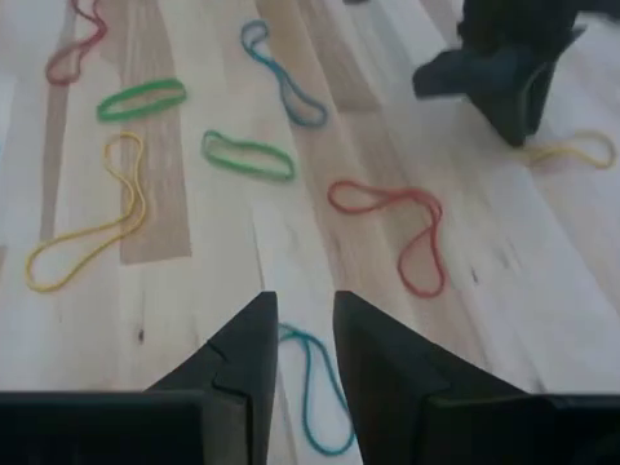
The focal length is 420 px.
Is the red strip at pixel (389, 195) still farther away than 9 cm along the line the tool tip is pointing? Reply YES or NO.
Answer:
YES
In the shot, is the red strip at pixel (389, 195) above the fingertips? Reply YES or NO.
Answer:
YES
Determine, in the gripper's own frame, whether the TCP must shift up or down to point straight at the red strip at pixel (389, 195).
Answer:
down
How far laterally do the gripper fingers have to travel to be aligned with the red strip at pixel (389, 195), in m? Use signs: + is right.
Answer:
0.080
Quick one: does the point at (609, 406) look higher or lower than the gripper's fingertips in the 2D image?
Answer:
lower
